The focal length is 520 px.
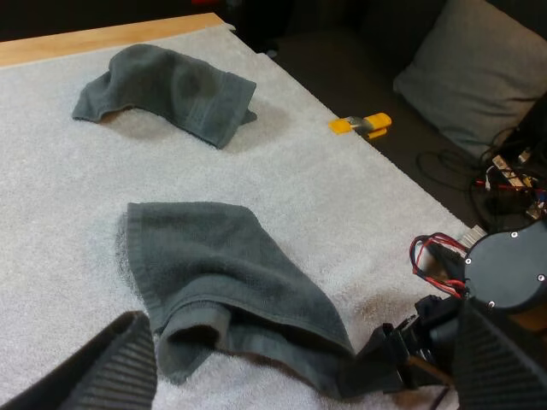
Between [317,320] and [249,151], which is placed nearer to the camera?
[317,320]

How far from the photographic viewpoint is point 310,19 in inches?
63.14

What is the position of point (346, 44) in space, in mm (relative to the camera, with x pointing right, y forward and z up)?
(182, 1558, 507)

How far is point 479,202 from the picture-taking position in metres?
1.236

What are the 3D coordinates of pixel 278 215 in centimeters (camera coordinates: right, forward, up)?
(-0.9, 64.3, -0.1)

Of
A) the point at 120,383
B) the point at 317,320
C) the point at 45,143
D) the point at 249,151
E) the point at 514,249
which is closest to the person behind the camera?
the point at 120,383

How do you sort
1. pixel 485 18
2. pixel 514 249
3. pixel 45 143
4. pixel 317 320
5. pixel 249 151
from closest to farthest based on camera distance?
pixel 514 249 < pixel 317 320 < pixel 45 143 < pixel 249 151 < pixel 485 18

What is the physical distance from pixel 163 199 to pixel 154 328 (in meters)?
0.171

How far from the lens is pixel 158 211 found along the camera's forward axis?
55.1 cm

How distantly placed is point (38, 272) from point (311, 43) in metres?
1.180

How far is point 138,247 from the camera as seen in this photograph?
51.7 cm

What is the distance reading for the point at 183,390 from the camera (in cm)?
46.1

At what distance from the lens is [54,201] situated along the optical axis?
0.555m

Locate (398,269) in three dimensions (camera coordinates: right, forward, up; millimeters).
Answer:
(140, 644, -68)

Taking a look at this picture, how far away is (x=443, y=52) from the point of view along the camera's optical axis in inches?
51.57

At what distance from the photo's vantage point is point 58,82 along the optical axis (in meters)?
0.681

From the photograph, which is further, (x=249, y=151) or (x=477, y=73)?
(x=477, y=73)

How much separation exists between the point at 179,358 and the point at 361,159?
425mm

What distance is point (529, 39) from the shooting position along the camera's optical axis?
1207mm

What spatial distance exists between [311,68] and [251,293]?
39.52 inches

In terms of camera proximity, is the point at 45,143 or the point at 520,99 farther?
the point at 520,99

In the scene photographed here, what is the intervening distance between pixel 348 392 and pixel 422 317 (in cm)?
11.1

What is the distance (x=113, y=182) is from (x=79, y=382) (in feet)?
1.816
